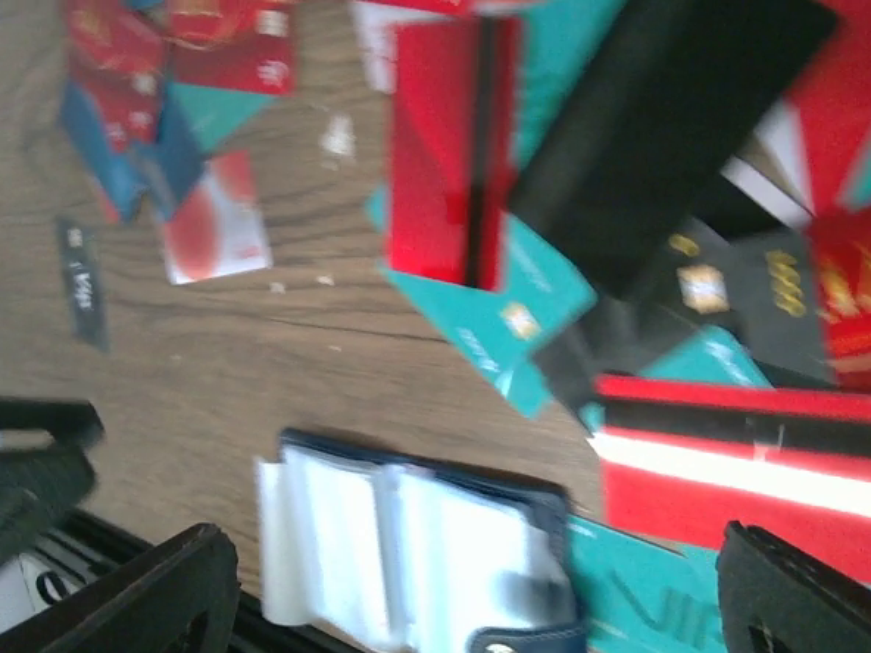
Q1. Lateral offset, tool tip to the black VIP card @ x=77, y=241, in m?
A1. Left: 0.258 meters

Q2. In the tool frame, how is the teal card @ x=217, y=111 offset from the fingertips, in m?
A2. Left: 0.119 meters / up: 0.062 meters / forward: 0.209 meters

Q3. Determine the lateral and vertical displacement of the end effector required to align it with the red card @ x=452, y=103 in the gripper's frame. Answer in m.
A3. Left: 0.009 meters / up: 0.066 meters

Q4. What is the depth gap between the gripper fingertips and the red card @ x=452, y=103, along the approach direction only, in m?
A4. Roughly 0.137 meters

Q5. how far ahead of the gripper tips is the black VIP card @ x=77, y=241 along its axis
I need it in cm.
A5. Roughly 28.8 centimeters

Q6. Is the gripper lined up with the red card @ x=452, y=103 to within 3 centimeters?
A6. No

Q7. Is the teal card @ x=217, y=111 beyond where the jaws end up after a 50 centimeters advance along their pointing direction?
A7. No

